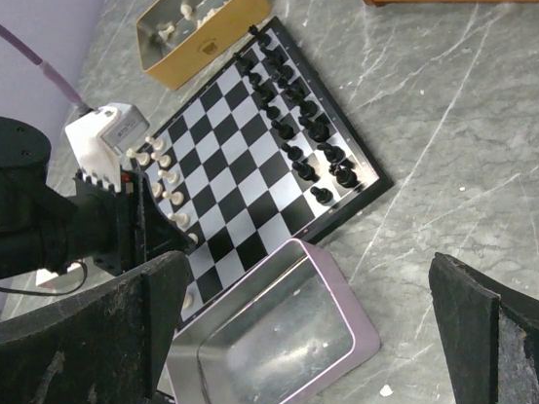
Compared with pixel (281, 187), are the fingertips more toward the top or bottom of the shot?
Bottom
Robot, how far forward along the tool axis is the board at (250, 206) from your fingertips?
21.5 centimeters
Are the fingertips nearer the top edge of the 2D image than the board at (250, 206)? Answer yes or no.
No
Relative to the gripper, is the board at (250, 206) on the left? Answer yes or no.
Yes
